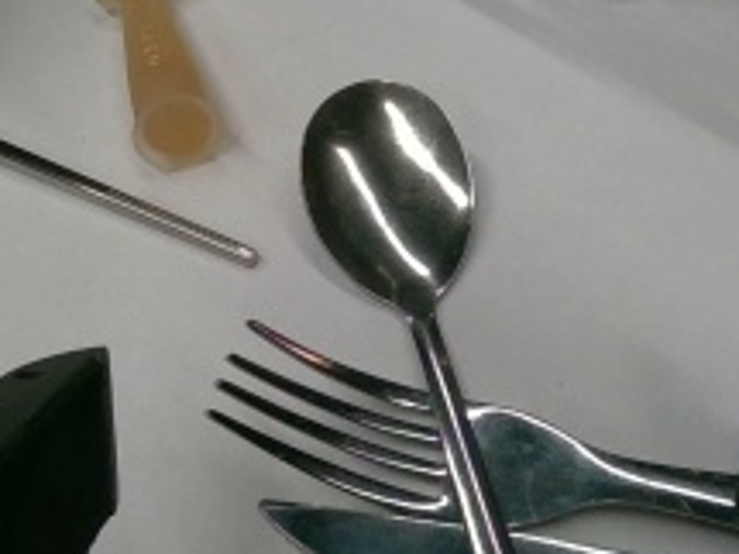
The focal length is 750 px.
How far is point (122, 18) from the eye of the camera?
0.20 meters

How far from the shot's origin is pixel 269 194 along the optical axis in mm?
174

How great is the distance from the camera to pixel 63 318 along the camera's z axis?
0.16 metres

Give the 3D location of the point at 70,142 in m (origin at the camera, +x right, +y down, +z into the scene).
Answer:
(-0.076, -0.034, 0.190)

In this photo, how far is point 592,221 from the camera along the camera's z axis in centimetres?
16.3

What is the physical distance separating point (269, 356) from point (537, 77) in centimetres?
10.1

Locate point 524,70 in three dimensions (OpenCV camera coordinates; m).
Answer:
(0.039, -0.052, 0.194)

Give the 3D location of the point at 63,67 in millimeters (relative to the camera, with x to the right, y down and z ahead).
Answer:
(-85, -58, 209)

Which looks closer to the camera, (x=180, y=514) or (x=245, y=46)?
(x=180, y=514)

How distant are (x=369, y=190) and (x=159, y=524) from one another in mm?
76

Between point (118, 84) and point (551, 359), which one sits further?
point (118, 84)

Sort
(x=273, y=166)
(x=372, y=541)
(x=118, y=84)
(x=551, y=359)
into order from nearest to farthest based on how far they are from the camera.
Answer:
1. (x=372, y=541)
2. (x=551, y=359)
3. (x=273, y=166)
4. (x=118, y=84)

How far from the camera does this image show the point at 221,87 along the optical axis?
0.20 m

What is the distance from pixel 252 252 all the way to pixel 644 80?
0.11 m

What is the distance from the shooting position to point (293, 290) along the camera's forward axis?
6.16 inches

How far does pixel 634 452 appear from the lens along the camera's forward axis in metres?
0.13

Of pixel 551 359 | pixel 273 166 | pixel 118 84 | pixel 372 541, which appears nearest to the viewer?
pixel 372 541

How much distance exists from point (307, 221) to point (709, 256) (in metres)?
0.09

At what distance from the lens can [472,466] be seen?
5.08 inches

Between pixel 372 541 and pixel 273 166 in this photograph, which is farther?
pixel 273 166

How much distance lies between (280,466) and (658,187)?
102 millimetres

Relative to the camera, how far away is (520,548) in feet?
0.39

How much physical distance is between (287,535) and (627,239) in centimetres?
9.2
